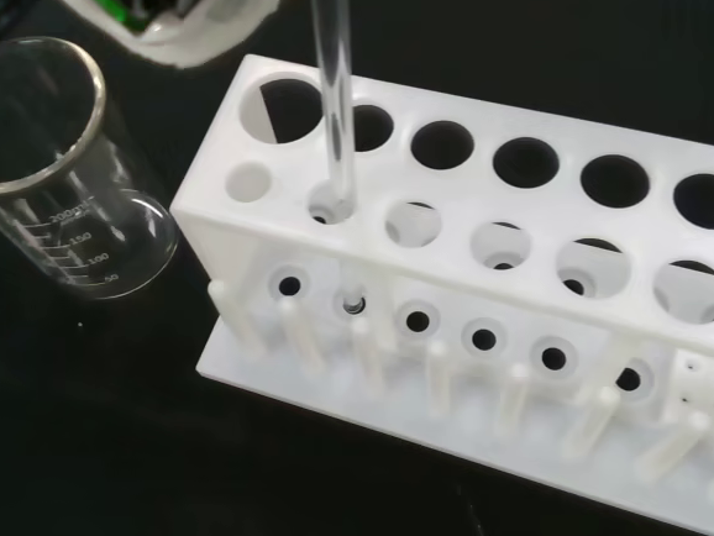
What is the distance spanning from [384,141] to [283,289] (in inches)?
3.41

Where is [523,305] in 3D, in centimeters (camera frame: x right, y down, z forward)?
(5.1, 1.2, 23.2)

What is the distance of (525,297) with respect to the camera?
0.745 feet

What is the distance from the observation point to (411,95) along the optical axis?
26.7cm

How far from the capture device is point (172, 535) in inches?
11.48

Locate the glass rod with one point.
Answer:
(334, 99)

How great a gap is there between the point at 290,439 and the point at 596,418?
12.1 cm

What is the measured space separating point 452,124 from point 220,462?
0.161 m

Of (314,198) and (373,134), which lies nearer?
(314,198)

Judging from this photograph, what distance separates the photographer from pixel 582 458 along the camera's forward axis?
0.284 meters

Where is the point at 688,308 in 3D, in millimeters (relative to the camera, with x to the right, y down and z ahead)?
(134, 16, 309)

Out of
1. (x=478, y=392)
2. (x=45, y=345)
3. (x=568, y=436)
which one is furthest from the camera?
(x=45, y=345)

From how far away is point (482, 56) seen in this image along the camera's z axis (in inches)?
15.00

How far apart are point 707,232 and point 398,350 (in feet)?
0.414

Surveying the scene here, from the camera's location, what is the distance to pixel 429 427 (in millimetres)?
296

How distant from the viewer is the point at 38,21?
1.390 feet

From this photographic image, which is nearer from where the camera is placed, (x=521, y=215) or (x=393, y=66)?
(x=521, y=215)

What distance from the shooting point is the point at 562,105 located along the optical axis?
0.363 metres
